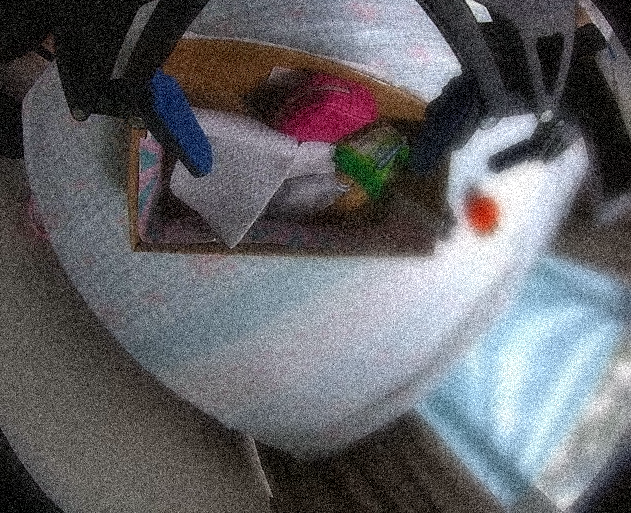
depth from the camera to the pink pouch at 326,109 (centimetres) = 17.2
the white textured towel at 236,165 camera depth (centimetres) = 18.0
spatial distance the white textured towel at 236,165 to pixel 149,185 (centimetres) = 8.0
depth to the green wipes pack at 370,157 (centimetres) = 24.4
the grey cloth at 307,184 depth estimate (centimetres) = 25.3
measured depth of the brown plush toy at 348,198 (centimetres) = 27.0
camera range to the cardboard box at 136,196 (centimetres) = 13.8
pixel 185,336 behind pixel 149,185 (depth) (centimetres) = 12.0
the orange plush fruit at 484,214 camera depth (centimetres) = 39.4
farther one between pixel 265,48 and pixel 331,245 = pixel 331,245
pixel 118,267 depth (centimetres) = 22.8
